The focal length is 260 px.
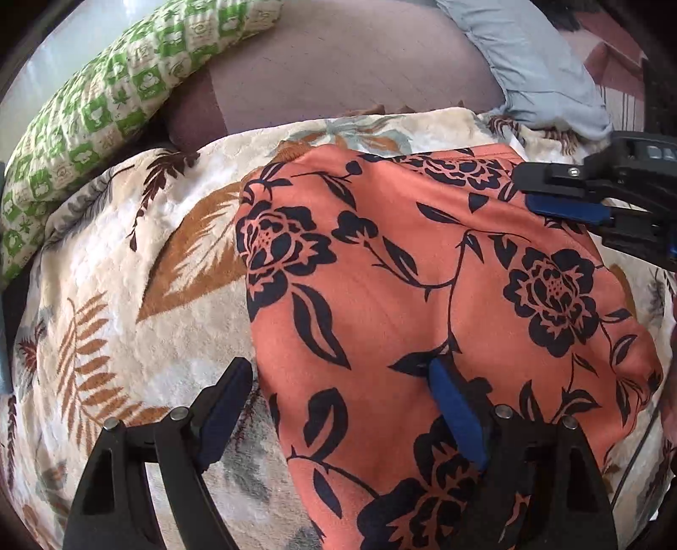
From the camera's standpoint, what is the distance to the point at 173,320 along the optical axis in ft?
0.521

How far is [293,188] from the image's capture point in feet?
0.443

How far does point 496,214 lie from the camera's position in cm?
13.6

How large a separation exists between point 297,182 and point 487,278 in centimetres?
11.3

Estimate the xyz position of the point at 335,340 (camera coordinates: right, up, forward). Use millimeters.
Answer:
(-1, -18, 93)

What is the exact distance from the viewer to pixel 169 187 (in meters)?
0.215

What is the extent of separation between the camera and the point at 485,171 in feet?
0.497

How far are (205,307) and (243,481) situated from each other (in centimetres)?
11.7

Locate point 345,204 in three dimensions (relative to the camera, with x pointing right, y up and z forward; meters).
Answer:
(0.004, 0.046, 0.134)

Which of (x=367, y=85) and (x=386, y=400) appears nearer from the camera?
(x=386, y=400)

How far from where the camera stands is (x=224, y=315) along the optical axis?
16.0cm

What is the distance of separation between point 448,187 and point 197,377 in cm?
19.9

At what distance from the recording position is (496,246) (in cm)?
11.7

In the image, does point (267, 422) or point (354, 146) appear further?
point (354, 146)

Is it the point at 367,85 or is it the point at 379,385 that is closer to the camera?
the point at 379,385

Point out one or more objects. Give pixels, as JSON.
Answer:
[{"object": "mauve quilted cushion", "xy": [339, 64]}, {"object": "green-and-white patterned pillow", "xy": [106, 97]}]

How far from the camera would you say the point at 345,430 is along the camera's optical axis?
0.258 feet

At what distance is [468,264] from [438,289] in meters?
0.023
